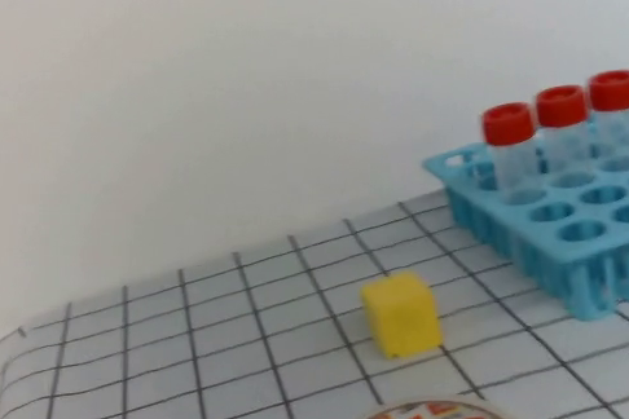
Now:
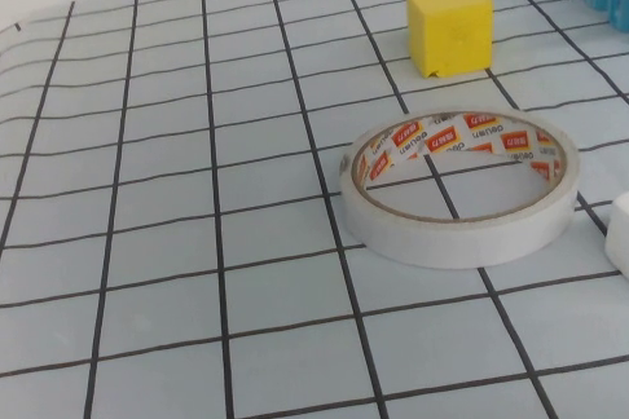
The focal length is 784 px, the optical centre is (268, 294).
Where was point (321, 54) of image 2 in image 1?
[294, 341]
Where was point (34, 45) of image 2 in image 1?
[38, 353]
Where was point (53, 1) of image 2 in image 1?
[52, 304]
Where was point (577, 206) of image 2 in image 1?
out of view
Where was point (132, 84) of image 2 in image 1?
[129, 386]
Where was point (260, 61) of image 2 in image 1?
[241, 352]
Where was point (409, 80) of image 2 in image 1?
[375, 362]
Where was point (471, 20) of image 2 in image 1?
[420, 310]
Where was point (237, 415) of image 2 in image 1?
out of view
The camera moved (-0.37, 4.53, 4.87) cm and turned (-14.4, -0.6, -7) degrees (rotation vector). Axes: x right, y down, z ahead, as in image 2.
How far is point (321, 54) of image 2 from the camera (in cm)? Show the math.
Same point in image 1: (294, 341)
Lens distortion: small
With the camera's turn undone = (294, 341) rotated by (14.4, 0.6, 7) degrees = (309, 146)
Shift in y = 146 - 54 = 92 px
Pixels from centre = 146 - 294 = -148 px
Depth = (focal length · move down - pixels from centre · move ahead) / shift = (784 · 4.53 - (-148) · 4.87) / 92 = (3551.52 - (-720.76)) / 92 = 4272.28 / 92 = 46.4 cm
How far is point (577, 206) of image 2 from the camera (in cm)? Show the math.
Same point in image 1: out of view, so can't triangulate
Depth by eye ≈ 32.0 cm
